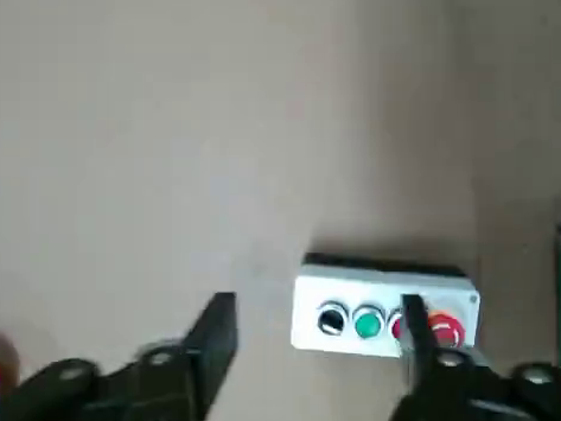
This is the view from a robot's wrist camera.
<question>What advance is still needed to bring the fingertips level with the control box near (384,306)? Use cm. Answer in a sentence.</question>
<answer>Along where the gripper points, the separation between its tips and the control box is 25.3 cm.</answer>
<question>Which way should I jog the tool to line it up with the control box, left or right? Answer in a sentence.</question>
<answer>The control box lies to the gripper's right.</answer>
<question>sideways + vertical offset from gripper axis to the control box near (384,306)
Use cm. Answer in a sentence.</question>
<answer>Aligning the claw with the control box near (384,306) in the end effector's frame takes 4.1 cm right and 11.2 cm down.</answer>
